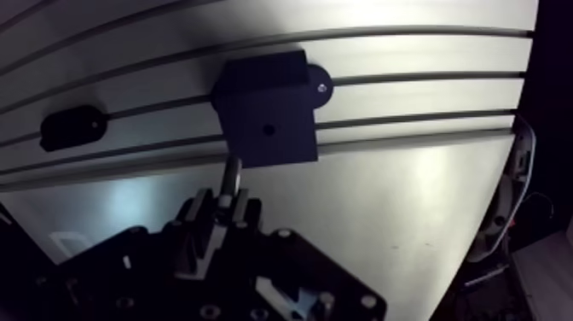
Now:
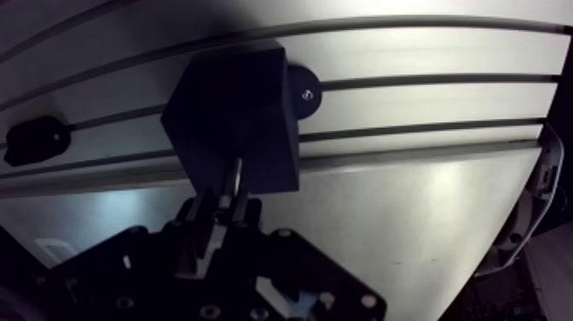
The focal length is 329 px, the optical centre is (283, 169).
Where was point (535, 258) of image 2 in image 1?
[524, 267]
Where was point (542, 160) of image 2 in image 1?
[517, 146]
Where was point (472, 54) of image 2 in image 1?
[451, 55]
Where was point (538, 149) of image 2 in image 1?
[512, 136]
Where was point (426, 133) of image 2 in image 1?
[416, 122]
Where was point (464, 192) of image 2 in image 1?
[450, 175]
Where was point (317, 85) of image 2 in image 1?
[329, 81]
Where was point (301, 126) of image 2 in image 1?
[315, 114]
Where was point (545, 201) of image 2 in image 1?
[522, 183]
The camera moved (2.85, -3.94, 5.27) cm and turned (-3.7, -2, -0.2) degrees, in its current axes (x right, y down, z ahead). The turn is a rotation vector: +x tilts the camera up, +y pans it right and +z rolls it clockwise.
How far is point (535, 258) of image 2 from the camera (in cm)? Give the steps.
Match in image 1: (524, 267)
Lens distortion: too large to triangulate
Depth by eye ≈ 195.5 cm
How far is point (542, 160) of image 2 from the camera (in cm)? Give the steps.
Match in image 1: (517, 146)
Lens distortion: too large to triangulate
Depth by eye ≈ 27.4 cm
